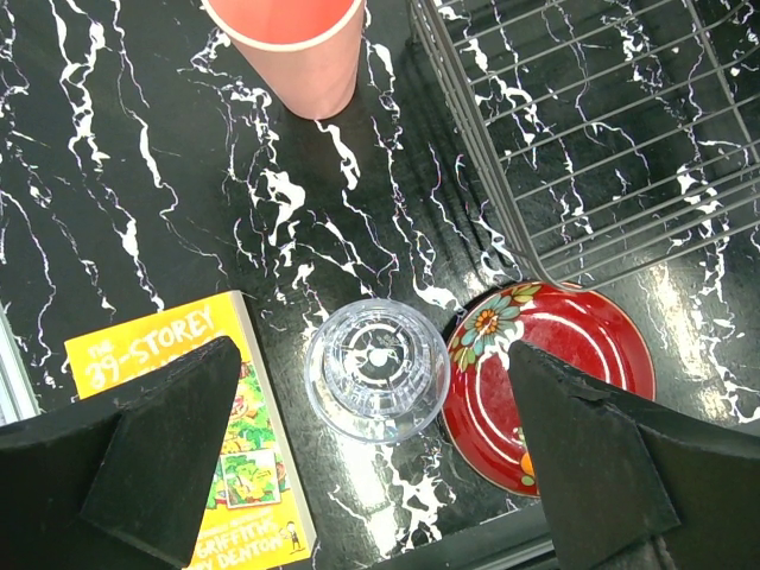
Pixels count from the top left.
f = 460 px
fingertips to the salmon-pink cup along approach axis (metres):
0.159
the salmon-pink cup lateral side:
left
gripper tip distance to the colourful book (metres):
0.247
